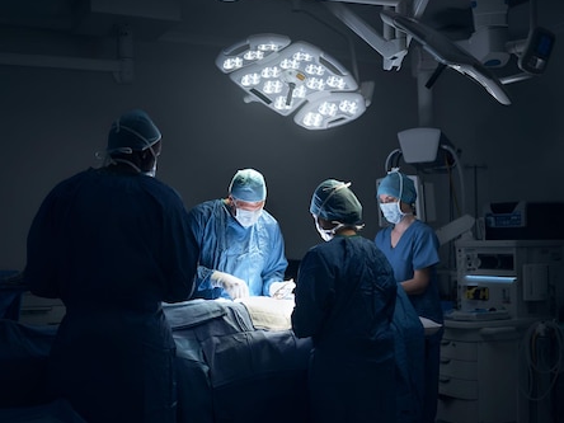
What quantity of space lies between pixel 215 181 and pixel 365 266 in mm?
2181

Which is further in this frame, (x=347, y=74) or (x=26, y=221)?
(x=26, y=221)

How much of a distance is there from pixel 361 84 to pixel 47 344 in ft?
5.76

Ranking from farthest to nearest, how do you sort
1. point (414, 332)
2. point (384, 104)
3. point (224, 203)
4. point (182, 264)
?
1. point (384, 104)
2. point (224, 203)
3. point (414, 332)
4. point (182, 264)

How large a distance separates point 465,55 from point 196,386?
5.10ft

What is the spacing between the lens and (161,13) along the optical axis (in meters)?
3.64

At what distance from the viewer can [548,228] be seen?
3716 millimetres

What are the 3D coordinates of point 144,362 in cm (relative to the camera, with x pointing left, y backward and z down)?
(39, -198, 43)

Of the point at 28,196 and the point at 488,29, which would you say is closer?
the point at 488,29

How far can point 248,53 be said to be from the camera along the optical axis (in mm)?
2566

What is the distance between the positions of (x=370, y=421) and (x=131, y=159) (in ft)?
3.80

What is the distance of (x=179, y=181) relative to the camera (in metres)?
4.34

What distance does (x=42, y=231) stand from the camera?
2.06m

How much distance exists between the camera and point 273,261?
3.32 metres

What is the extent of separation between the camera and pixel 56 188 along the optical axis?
2083mm

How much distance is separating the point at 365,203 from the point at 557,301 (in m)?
1.54

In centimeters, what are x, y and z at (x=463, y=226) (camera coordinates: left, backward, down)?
(-94, -362, 8)

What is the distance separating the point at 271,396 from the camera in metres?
2.36

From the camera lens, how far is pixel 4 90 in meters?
3.89

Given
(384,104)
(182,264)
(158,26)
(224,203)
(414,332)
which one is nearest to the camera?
(182,264)

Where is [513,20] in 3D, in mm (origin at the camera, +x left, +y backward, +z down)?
(-1380, -4190, -1134)

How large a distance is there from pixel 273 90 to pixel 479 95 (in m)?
2.45
